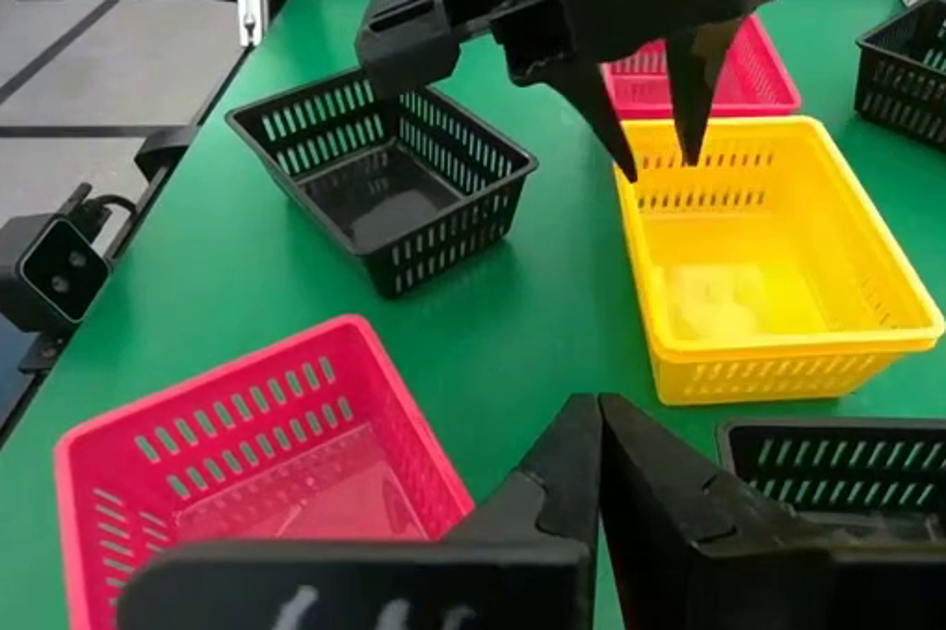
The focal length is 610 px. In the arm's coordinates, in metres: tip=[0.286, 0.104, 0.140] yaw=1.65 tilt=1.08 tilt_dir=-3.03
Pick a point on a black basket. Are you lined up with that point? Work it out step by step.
Black basket: pixel (394, 168)
Going straight down, the gripper lands at: (596, 626)
Offset right in the image ≈ -0.113 m
Offset up in the image ≈ 0.269 m
Image right, in the arm's axes = (cos(yaw), sin(yaw)) = (cos(1.65), sin(1.65)) = (-0.079, 0.997)
Image up, in the arm's axes = (-sin(yaw), cos(yaw)) = (-0.997, -0.079)
Move = offset right × image right + offset up × image up = -0.113 × (-0.079, 0.997) + 0.269 × (-0.997, -0.079) = (-0.259, -0.134) m
Goal = tip + move = (0.286, 0.104) + (-0.259, -0.134) = (0.027, -0.030) m
Length of the move = √((-0.259)² + (-0.134)²) = 0.292 m
Lined up (within 0.02 m)? 0.292 ≥ 0.02, so no
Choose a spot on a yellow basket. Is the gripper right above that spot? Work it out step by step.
Yellow basket: pixel (787, 303)
Going straight down, the gripper lands at: (596, 626)
Offset right in the image ≈ 0.106 m
Offset up in the image ≈ 0.148 m
Image right, in the arm's axes = (cos(yaw), sin(yaw)) = (cos(1.65), sin(1.65)) = (-0.079, 0.997)
Image up, in the arm's axes = (-sin(yaw), cos(yaw)) = (-0.997, -0.079)
Move = offset right × image right + offset up × image up = 0.106 × (-0.079, 0.997) + 0.148 × (-0.997, -0.079) = (-0.156, 0.094) m
Goal = tip + move = (0.286, 0.104) + (-0.156, 0.094) = (0.130, 0.198) m
Length of the move = √((-0.156)² + 0.094²) = 0.182 m
Lined up (within 0.02 m)? 0.182 ≥ 0.02, so no
